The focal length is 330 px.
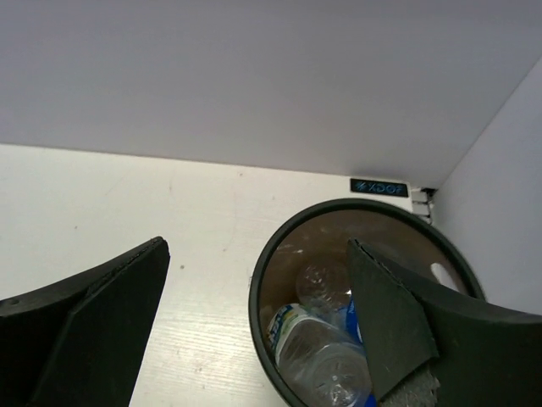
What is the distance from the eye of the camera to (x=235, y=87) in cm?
49.0

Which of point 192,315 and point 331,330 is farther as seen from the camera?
point 192,315

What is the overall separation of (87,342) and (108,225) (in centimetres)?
54.3

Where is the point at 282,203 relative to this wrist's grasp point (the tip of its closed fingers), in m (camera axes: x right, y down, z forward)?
(0.026, -0.027, 0.452)

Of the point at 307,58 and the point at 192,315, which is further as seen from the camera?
the point at 192,315

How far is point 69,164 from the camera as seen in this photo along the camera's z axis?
0.641 metres

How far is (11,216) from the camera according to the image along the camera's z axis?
58.1 cm

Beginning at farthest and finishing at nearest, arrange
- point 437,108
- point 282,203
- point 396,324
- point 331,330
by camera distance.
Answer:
point 282,203 > point 437,108 > point 331,330 > point 396,324

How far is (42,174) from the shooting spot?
24.77 inches

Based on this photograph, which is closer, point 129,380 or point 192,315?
point 129,380

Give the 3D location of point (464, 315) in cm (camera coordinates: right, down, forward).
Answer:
(3.9, 2.2, 6.6)

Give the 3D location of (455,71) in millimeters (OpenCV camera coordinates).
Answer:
(239, -178, 426)

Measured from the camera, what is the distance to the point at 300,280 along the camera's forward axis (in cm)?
34.6

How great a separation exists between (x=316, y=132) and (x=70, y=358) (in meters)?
0.510

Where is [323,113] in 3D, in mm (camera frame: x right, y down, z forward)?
(80, -147, 511)

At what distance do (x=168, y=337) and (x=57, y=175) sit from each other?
392 millimetres

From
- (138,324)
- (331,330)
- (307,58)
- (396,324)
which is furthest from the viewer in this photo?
(307,58)

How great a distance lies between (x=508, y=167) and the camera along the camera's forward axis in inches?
17.22

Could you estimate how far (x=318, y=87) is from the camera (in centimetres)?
47.4

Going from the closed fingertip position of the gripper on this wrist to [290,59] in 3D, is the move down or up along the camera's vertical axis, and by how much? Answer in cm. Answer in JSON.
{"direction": "up", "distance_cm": 21.5}

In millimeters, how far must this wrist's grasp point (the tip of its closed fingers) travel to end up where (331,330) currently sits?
153

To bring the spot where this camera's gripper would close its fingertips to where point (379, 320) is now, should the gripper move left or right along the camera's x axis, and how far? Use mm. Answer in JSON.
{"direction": "right", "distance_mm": 41}

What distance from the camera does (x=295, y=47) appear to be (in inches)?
16.76

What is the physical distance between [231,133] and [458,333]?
54.2cm

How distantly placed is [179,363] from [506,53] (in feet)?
1.916

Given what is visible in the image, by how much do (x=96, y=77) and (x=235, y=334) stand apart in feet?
1.448

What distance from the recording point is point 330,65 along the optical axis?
44.2 cm
